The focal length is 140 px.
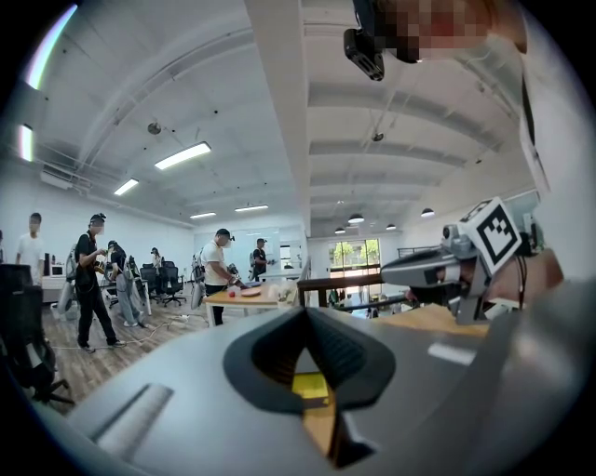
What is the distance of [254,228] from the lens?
5.515m

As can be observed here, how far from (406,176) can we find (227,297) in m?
6.568

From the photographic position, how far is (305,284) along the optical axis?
978mm

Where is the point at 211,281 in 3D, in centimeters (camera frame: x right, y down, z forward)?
(-125.4, 60.0, 174.9)

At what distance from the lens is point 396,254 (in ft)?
18.368

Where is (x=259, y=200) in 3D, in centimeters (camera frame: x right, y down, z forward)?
(-171.2, -159.7, 557.1)

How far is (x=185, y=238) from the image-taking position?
16.154 ft

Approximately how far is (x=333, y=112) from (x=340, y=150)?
41.96 inches

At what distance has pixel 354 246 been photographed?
5.506 meters

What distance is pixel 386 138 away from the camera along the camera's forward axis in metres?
2.801

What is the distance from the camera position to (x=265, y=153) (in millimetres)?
3192

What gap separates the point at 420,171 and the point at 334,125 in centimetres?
411.9

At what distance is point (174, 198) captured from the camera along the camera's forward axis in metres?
4.336

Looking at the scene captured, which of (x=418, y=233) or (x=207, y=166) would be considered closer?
(x=207, y=166)

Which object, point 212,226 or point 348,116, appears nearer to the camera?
point 348,116

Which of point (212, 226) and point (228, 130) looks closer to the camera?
point (228, 130)

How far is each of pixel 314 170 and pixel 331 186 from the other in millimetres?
1000
